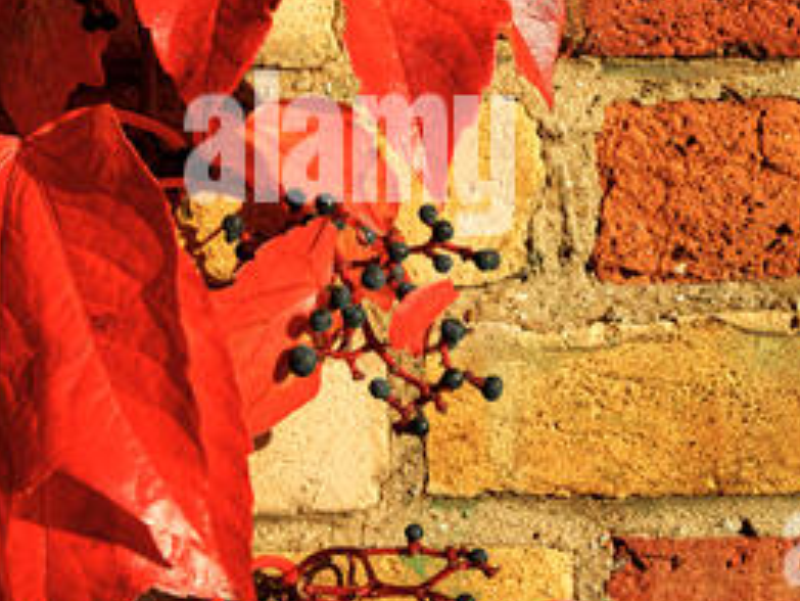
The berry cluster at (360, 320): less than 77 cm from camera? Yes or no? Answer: Yes.
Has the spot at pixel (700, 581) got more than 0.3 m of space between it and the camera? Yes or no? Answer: Yes.
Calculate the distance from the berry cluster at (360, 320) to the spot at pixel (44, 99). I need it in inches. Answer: About 5.5 in.
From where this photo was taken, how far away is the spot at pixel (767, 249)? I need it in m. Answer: About 0.645 m.
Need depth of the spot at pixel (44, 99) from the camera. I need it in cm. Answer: About 59.1 cm.
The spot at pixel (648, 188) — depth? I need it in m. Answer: About 0.639 m.
